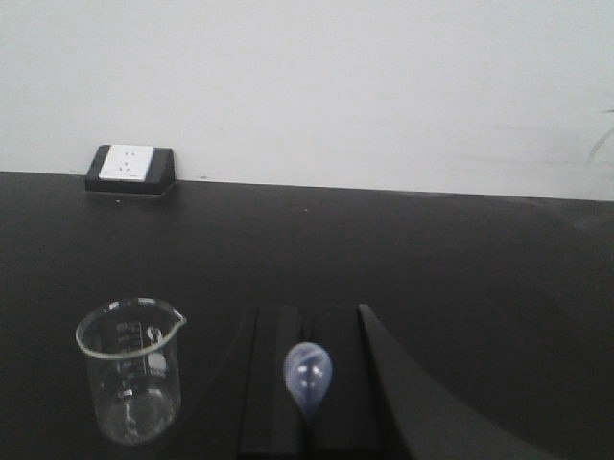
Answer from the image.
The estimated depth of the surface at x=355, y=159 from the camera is 91.7 cm.
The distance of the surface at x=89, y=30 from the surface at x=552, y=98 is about 83.0 cm.
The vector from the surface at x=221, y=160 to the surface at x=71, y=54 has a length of 32.4 cm.
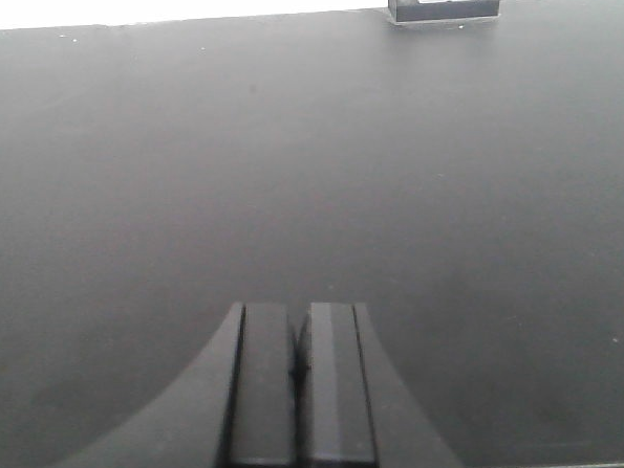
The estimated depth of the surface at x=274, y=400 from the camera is 8.8 cm.
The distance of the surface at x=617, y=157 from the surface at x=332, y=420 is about 42.9 cm.
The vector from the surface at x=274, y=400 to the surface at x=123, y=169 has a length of 40.6 cm.
